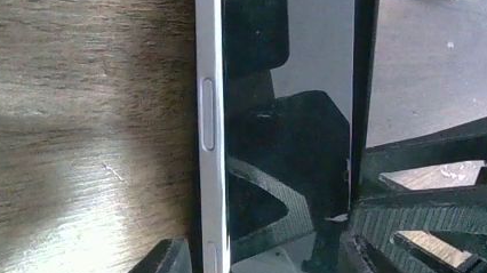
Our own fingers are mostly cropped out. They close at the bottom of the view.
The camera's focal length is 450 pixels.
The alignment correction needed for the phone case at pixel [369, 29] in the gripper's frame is 4.1 centimeters right and 2.4 centimeters up.
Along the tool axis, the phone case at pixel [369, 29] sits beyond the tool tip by 9.6 centimeters.
